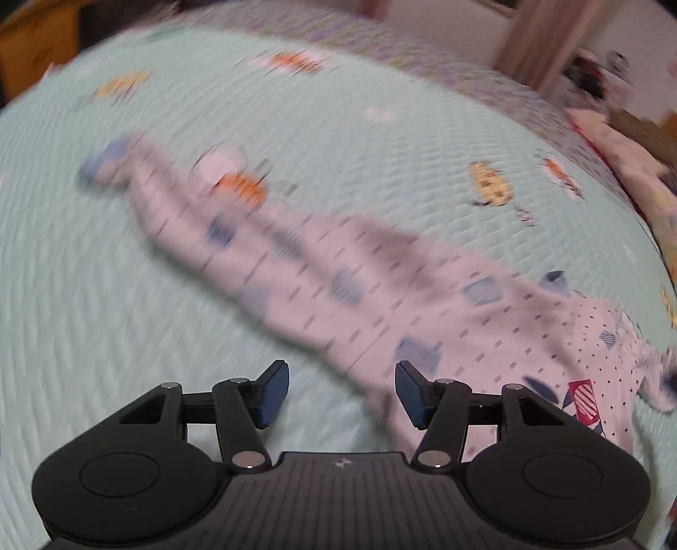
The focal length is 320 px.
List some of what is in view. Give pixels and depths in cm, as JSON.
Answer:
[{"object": "patterned garment", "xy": [381, 288], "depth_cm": 22.6}, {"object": "quilted bedspread", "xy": [126, 338], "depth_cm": 17.3}]

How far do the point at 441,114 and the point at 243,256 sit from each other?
0.467 meters

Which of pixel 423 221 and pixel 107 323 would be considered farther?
pixel 423 221

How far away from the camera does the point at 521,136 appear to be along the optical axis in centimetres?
56.2

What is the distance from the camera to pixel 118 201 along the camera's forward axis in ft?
0.736

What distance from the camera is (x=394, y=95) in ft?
1.557

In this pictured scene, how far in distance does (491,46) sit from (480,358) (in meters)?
2.352

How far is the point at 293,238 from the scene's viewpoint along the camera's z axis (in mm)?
225

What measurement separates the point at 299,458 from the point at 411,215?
274mm

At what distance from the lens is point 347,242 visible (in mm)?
233

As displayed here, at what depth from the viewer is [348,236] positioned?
0.236 meters

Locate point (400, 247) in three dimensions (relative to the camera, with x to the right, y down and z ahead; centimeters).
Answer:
(4.6, -3.6, 23.9)

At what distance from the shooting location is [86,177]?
8.95 inches

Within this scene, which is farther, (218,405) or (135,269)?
(135,269)

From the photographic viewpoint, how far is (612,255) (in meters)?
0.410

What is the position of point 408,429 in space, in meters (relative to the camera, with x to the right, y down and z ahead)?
(0.040, 0.081, 0.173)

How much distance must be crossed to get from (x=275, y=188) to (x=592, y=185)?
0.768 m

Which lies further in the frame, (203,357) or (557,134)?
(557,134)
